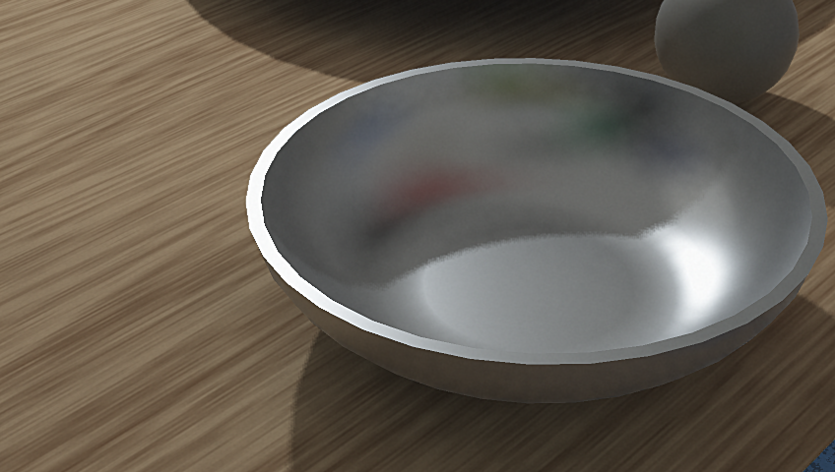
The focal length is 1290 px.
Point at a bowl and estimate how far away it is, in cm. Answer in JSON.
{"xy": [536, 226], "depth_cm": 30.3}
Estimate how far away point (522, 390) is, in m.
0.228
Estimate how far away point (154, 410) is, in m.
0.257
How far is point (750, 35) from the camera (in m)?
0.335
